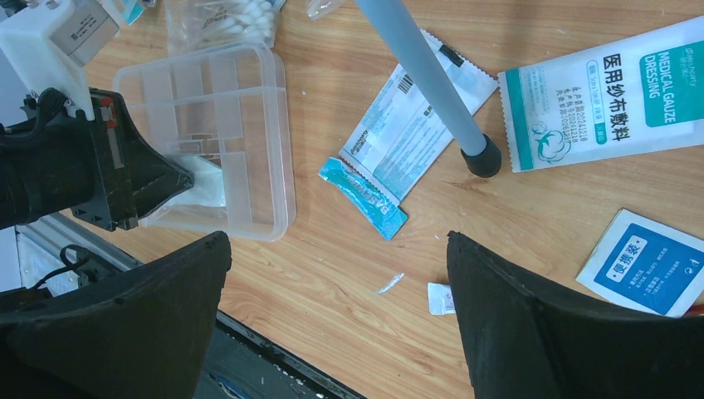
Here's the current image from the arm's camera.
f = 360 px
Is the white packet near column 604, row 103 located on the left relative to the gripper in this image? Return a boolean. false
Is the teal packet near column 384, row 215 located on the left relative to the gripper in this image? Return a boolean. false
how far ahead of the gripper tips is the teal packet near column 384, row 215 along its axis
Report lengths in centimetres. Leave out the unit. 7.4
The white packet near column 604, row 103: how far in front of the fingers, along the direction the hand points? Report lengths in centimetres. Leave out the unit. 7.5
